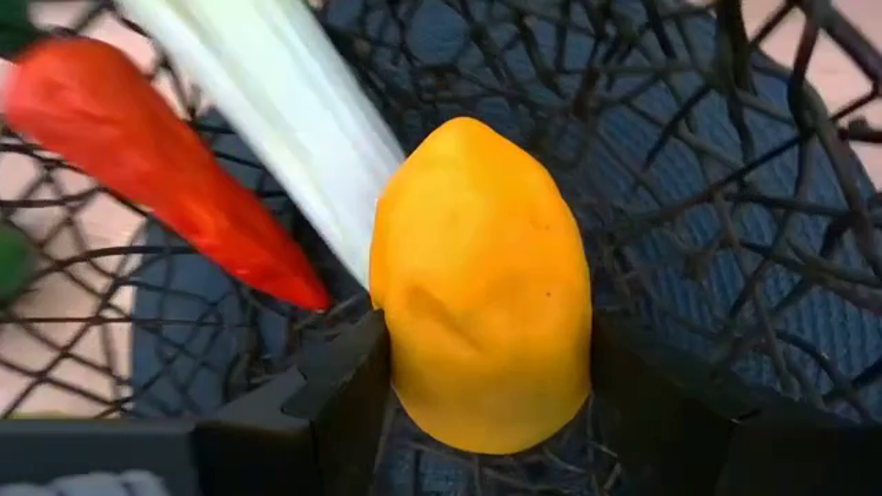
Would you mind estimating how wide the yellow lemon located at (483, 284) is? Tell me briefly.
The estimated width of the yellow lemon located at (483, 284) is 4.6 cm.

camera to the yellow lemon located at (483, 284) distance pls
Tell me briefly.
In camera coordinates, the yellow lemon located at (483, 284) has a depth of 8.8 cm.

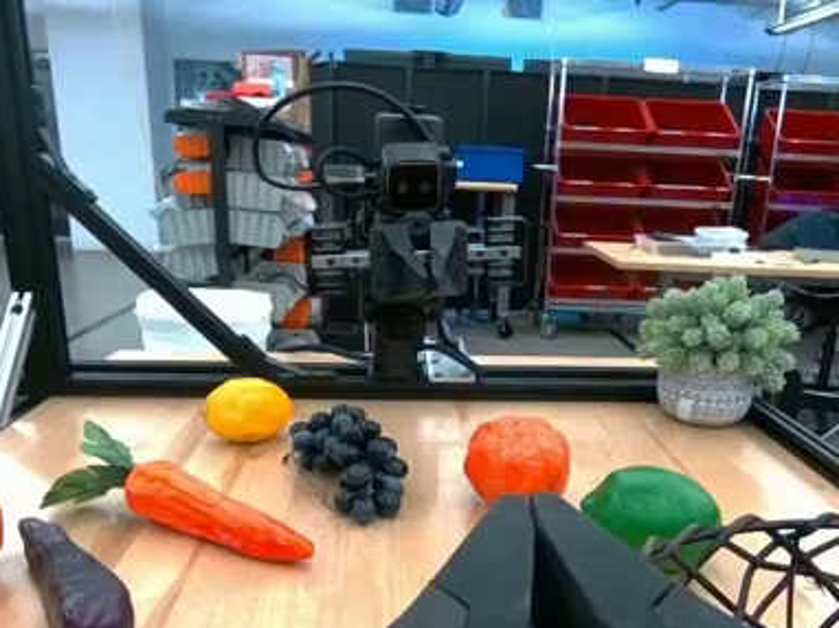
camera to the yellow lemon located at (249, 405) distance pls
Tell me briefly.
In camera coordinates, the yellow lemon located at (249, 405) has a depth of 60.6 cm.

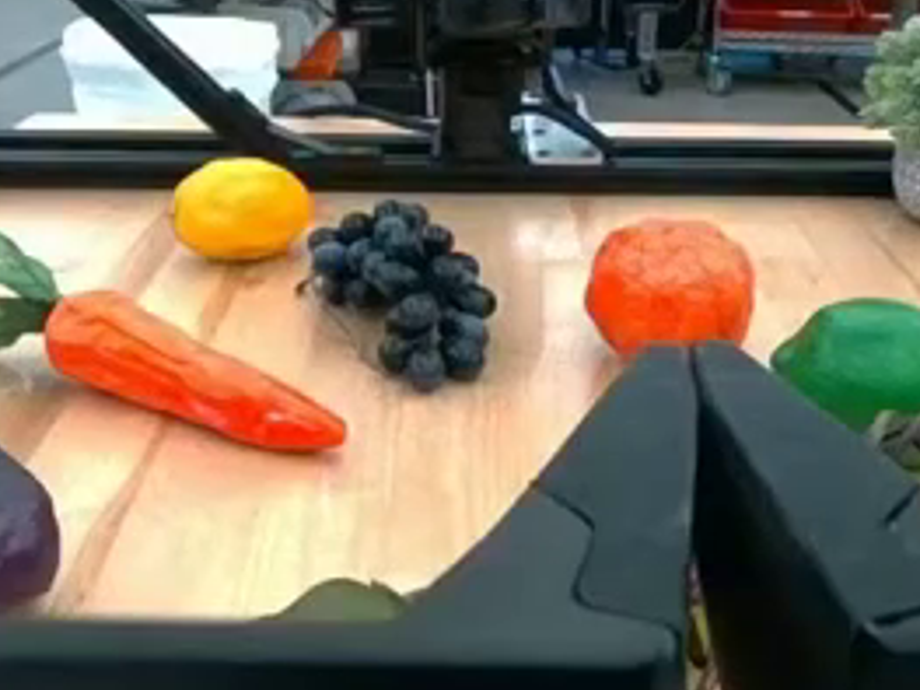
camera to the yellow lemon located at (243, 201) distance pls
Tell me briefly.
In camera coordinates, the yellow lemon located at (243, 201) has a depth of 60.6 cm.

